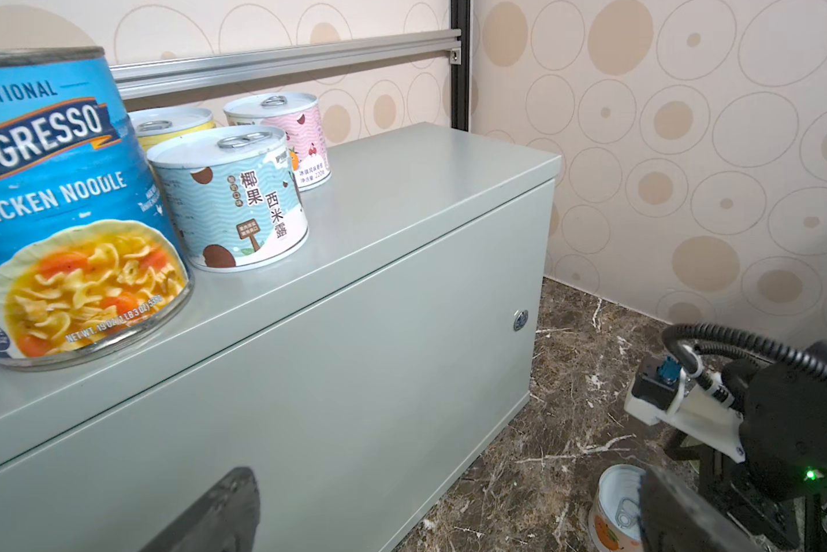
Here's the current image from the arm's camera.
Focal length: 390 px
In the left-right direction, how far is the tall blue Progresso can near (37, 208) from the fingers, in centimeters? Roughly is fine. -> 15 centimeters left.
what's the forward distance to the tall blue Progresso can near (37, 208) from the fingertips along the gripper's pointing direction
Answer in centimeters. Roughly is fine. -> 8 centimeters.
